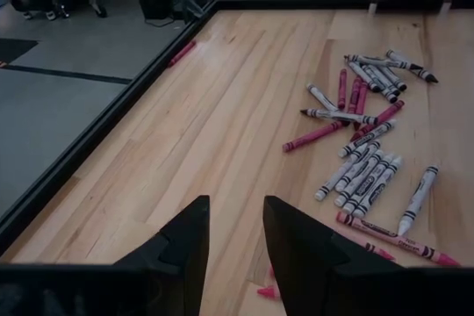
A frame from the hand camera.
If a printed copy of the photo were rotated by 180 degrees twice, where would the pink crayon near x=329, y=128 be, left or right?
right
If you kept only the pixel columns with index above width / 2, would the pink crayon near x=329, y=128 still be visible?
yes
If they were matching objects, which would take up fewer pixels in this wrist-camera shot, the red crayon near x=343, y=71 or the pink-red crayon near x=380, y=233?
the red crayon
